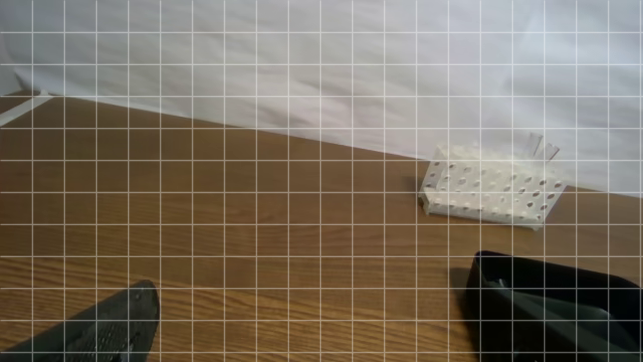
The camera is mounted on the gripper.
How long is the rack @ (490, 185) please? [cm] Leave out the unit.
18.9

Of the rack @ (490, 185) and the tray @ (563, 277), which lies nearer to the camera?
tray

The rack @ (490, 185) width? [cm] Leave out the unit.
10.1

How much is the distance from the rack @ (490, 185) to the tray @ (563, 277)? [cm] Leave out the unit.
14.9

